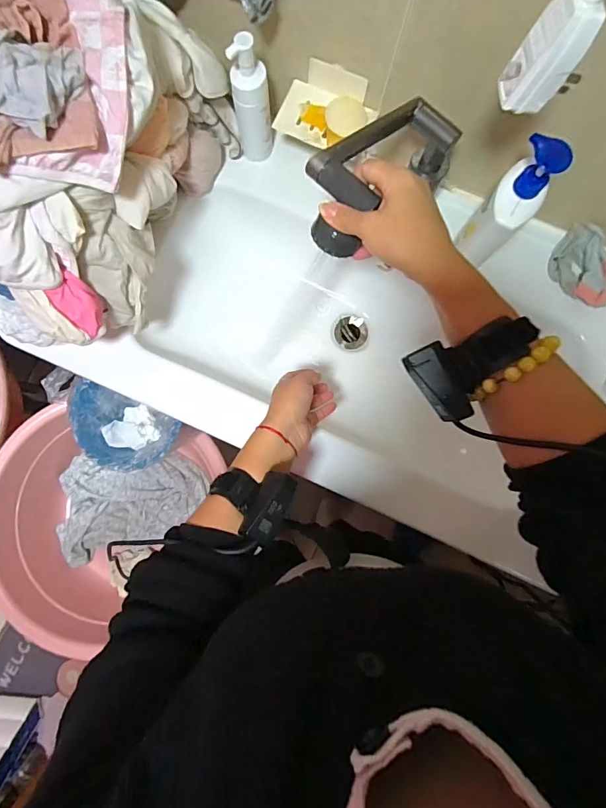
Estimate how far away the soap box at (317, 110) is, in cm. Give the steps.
Edge pixels: (293, 81), (374, 118)
Actual size ≈ 11.5 cm
Size in the image = sqrt((374 - 293)^2 + (118 - 81)^2) = 89 px
Focal length ≈ 420 px
Distance = focal length * actual size / size in the image = 420 * 11.5 / 89 = 54.3 cm
